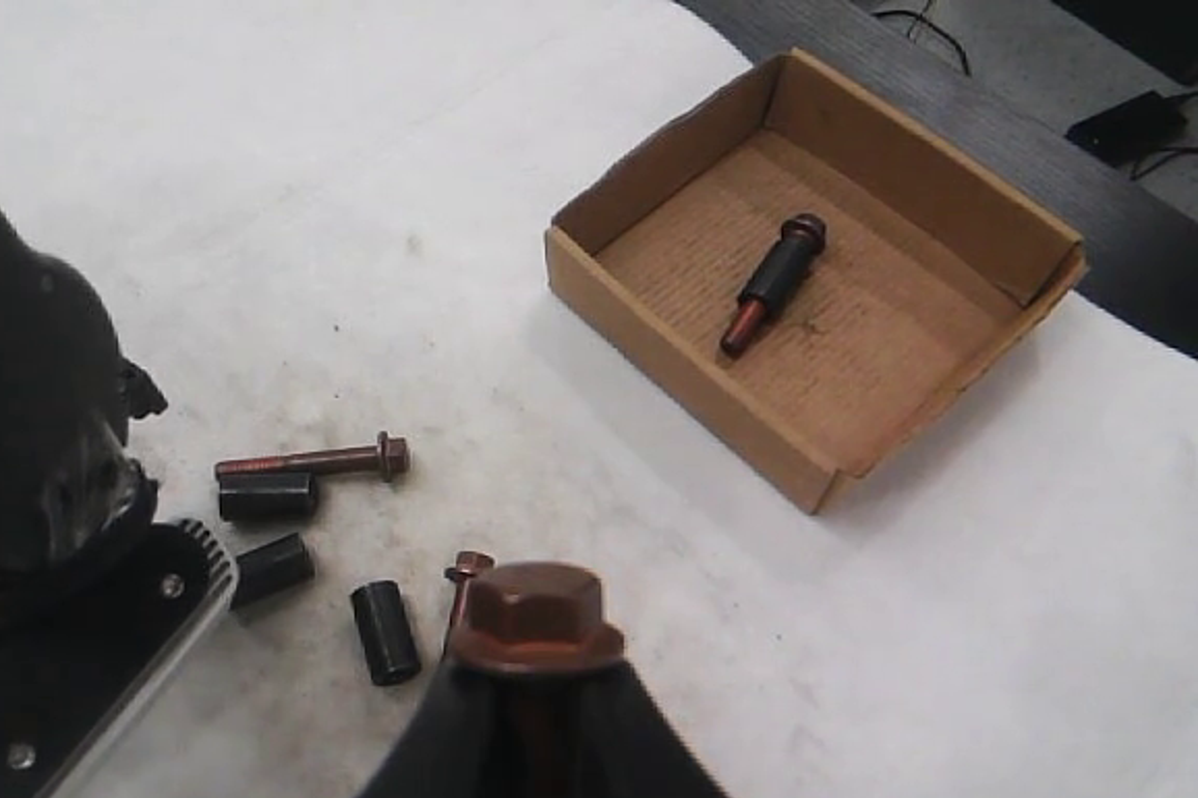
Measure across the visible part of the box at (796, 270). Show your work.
Actual size ≈ 15.9 cm
Edges: (681, 403), (922, 126)
Size in pixels = √((922 - 681)² + (403 - 126)²) = 367 px
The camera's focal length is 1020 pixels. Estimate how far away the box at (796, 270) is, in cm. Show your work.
Depth = focal length × actual size / size in pixels = 1020 × 15.9 / 367 = 44.2 cm
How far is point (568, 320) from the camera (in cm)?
43.7
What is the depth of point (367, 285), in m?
0.444
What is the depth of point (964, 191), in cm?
43.1
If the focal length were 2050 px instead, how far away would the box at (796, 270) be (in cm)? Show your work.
Depth = focal length × actual size / size in pixels = 2050 × 15.9 / 367 = 88.8 cm
